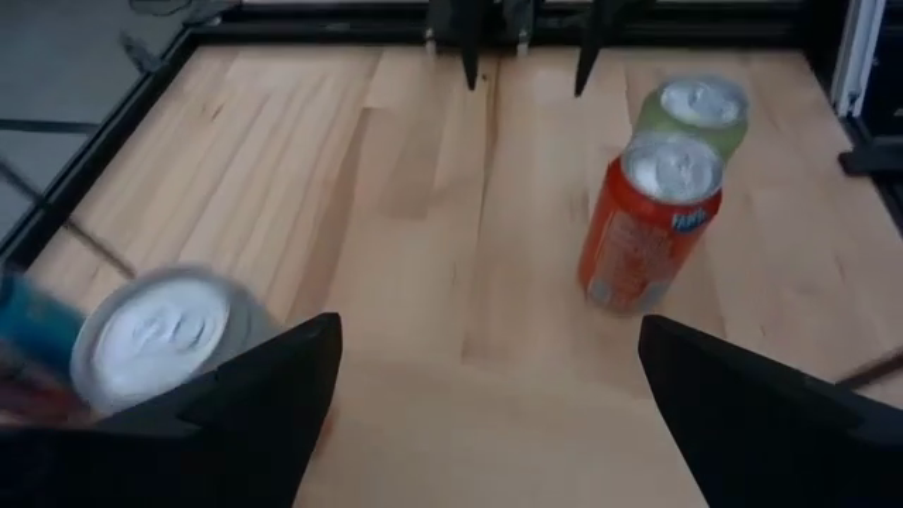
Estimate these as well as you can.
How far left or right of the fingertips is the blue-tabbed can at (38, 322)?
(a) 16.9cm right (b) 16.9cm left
b
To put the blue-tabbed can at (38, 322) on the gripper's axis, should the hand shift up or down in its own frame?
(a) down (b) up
a
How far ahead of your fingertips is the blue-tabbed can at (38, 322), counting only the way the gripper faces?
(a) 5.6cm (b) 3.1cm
a
